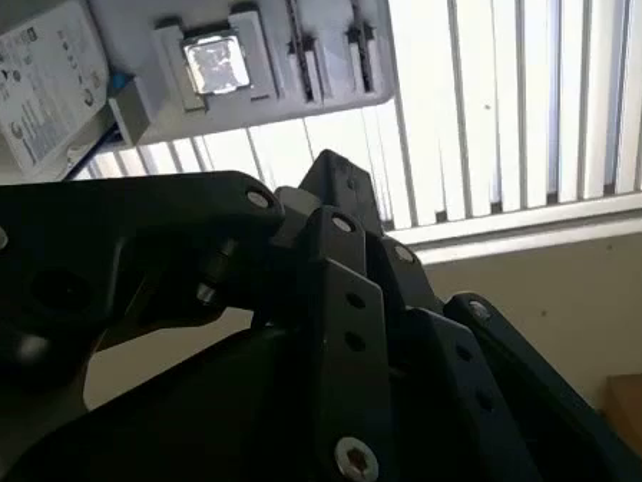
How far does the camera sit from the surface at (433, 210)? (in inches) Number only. 16.2
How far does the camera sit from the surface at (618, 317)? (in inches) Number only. 56.9
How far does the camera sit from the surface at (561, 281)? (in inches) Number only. 54.8
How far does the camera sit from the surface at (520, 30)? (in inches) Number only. 13.3
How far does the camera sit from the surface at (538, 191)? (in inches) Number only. 15.8
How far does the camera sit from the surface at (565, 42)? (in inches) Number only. 13.4
